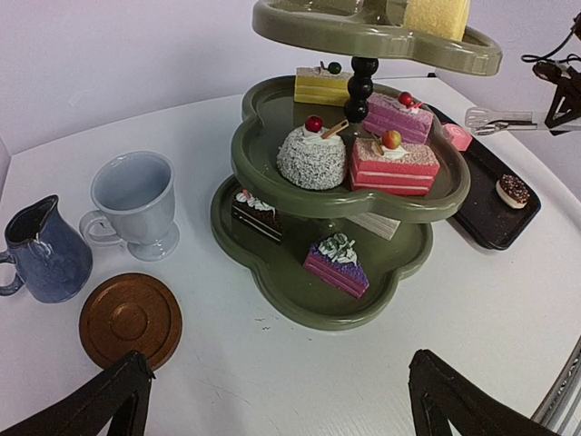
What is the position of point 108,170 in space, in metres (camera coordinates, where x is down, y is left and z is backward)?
(-0.043, 0.179, -0.281)

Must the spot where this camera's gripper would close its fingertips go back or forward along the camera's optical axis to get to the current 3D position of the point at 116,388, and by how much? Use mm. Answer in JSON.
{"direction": "back", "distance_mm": 24}

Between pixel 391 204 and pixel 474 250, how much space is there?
26.4cm

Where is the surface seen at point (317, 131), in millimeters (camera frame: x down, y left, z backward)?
(-61, -27, -227)

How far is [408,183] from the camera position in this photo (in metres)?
0.222

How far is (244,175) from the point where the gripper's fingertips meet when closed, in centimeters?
15.7

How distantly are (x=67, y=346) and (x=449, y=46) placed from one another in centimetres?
40.4

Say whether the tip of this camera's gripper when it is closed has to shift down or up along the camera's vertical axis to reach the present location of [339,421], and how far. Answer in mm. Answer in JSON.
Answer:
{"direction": "down", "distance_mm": 137}

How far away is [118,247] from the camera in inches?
12.98

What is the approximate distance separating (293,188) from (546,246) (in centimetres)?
49.4

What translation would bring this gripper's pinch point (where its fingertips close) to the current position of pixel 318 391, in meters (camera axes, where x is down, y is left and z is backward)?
(0.112, -0.034, -0.158)

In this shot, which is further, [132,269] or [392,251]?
[392,251]

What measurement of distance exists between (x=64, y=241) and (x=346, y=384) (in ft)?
1.043

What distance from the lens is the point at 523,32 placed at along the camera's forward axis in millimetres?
535

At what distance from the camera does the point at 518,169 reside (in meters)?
0.541

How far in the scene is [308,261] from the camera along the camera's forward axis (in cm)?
32.4

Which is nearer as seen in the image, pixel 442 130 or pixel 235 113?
pixel 442 130

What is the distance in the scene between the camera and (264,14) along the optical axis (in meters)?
0.158

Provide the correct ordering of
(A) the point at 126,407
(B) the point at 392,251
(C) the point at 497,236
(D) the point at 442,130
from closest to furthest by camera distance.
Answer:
(A) the point at 126,407 → (D) the point at 442,130 → (B) the point at 392,251 → (C) the point at 497,236

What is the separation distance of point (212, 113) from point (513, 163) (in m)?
0.648

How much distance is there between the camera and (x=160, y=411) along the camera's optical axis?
0.222 meters

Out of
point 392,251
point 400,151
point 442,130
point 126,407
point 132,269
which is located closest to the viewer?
point 126,407

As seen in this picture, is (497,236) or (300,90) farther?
(497,236)

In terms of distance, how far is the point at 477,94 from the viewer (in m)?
0.748

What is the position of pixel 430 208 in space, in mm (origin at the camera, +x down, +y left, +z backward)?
(-3, -110, -211)

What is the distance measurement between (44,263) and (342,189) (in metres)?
0.291

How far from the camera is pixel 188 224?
364mm
